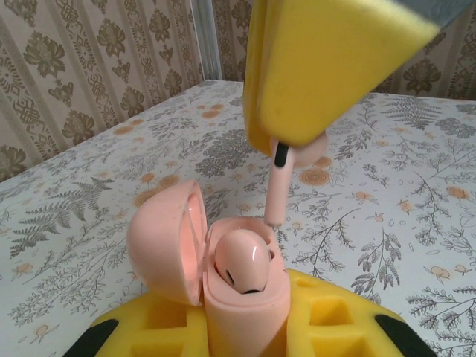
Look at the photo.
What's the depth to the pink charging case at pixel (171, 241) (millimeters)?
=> 57
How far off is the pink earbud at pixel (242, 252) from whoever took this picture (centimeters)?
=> 6
